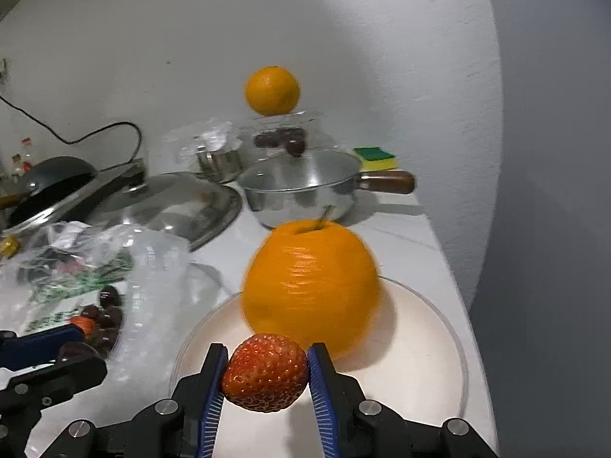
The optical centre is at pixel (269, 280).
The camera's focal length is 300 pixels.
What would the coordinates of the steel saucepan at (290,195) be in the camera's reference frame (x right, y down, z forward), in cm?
(2.8, -8.8, 32.7)
